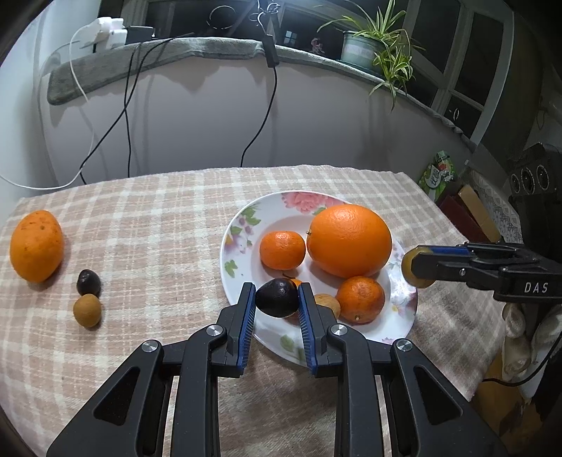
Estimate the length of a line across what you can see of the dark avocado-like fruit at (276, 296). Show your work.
Physical size: about 2.1 cm
Edges: (276, 278), (276, 317)
Apparent size = 317 - 278 = 39 px
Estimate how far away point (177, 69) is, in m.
0.267
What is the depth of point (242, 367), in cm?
6.8
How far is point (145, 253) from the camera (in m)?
0.174
